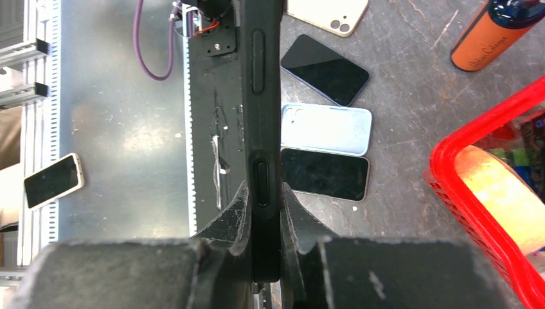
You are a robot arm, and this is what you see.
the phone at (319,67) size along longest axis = 14.4 cm
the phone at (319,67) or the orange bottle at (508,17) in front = the orange bottle
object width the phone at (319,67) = 6.9 cm
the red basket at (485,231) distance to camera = 18.8 cm
